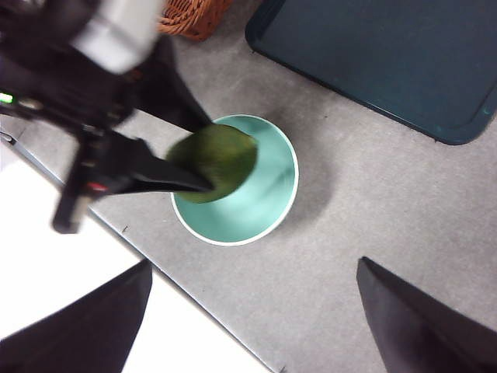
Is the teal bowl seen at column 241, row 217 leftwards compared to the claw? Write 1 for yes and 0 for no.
1
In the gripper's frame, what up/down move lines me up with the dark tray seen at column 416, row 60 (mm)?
62 mm up
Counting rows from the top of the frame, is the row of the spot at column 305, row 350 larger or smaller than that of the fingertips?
larger
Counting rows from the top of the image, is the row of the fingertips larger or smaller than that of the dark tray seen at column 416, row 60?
larger
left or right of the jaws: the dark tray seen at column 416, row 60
right
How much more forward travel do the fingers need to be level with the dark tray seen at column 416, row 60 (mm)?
258 mm
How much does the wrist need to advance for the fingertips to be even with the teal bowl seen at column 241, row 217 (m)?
0.21 m
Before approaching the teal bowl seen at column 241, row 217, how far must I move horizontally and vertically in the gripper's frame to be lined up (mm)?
14 mm left, then 84 mm down
